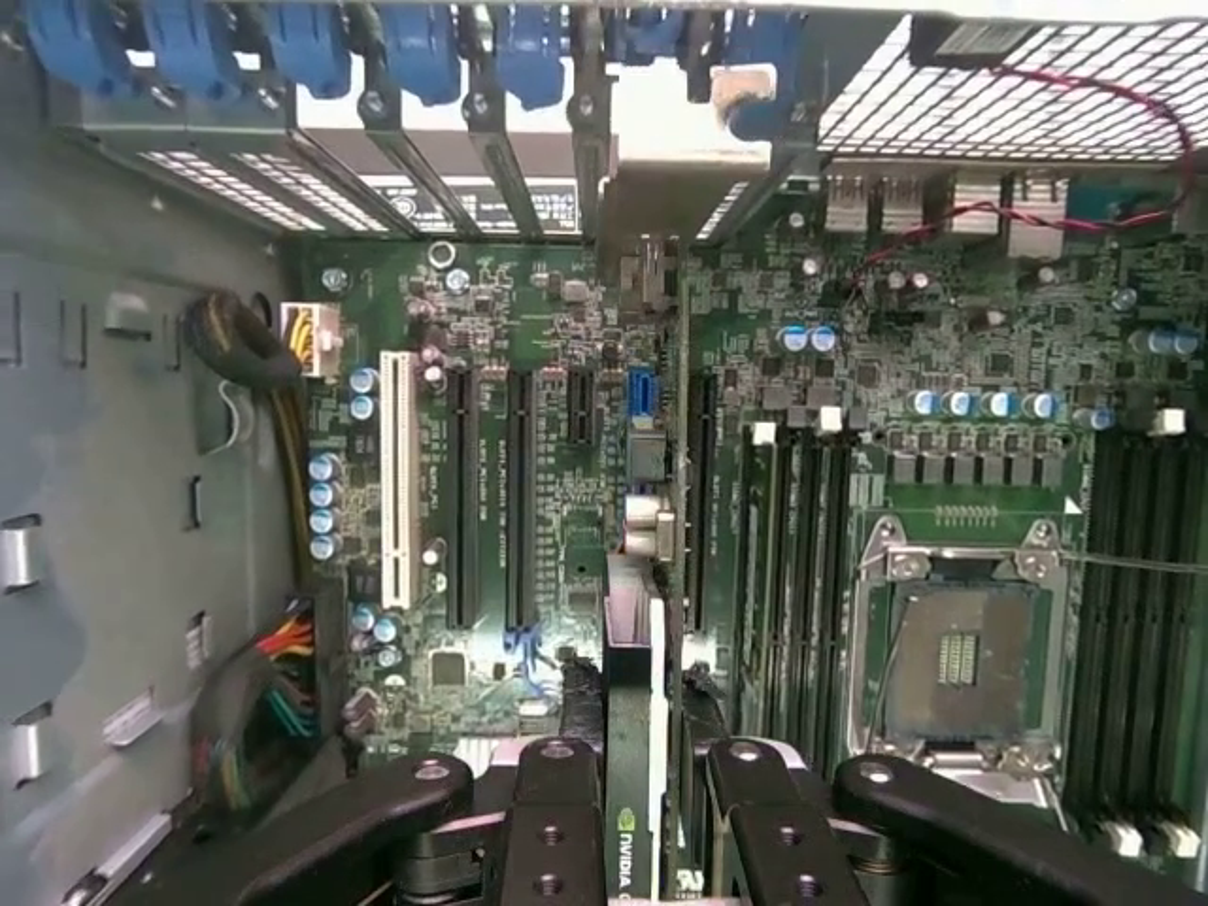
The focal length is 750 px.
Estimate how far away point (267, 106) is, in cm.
14.2
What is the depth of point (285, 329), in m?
0.226
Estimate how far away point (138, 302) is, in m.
0.175
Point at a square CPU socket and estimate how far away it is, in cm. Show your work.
Pixel: (967, 684)
Edge pixels: (966, 584), (966, 740)
Span in pixels = 740 - 584 = 156 px
Actual span ~ 5.8 cm
Depth = focal length * actual span / span in pixels = 750 * 5.8 / 156 = 27.9 cm
